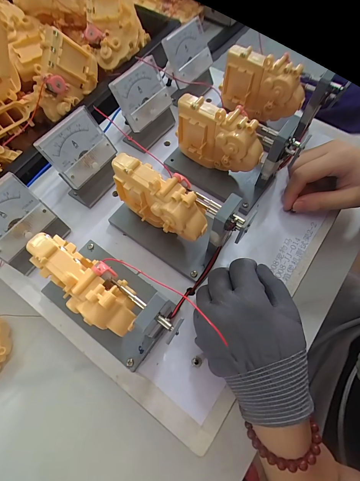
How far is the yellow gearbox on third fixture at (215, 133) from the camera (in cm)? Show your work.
Endpoints: (178, 144), (262, 145)
True span ≈ 8.9 cm
Span in pixels = √((262 − 178)² + (145 − 144)²) = 84 px
Focal length ≈ 250 px
Distance from the camera = focal length × true span / span in pixels = 250 × 8.9 / 84 = 26.5 cm
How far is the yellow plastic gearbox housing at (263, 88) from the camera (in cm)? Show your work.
Endpoints: (221, 87), (303, 88)
True span ≈ 9.8 cm
Span in pixels = √((303 − 221)² + (88 − 87)²) = 82 px
Distance from the camera = focal length × true span / span in pixels = 250 × 9.8 / 82 = 29.9 cm
